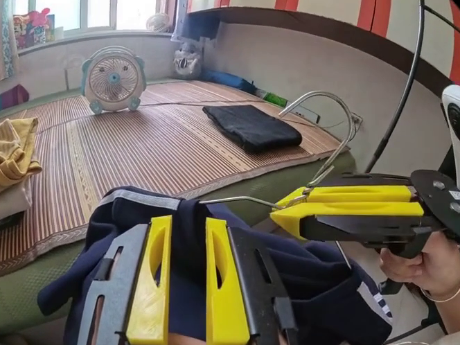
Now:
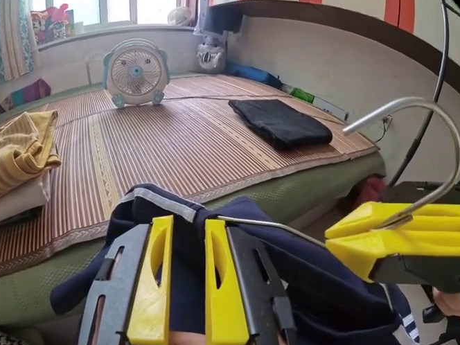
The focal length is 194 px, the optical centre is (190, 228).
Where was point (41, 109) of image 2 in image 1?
[20, 115]
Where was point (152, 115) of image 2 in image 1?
[129, 121]
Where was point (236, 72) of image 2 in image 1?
[211, 78]
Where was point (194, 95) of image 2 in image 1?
[169, 102]
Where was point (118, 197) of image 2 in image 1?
[96, 201]
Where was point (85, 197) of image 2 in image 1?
[65, 202]
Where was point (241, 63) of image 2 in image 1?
[216, 69]
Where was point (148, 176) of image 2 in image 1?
[125, 180]
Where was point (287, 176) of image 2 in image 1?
[257, 177]
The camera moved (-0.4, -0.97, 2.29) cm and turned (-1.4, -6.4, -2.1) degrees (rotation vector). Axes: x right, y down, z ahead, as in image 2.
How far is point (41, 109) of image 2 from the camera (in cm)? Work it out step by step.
In image 1: (20, 115)
Lens distortion: too large to triangulate
Depth by eye ≈ 84.9 cm
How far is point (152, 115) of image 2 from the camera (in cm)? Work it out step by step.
In image 1: (129, 121)
Lens distortion: too large to triangulate
Depth by eye ≈ 64.4 cm
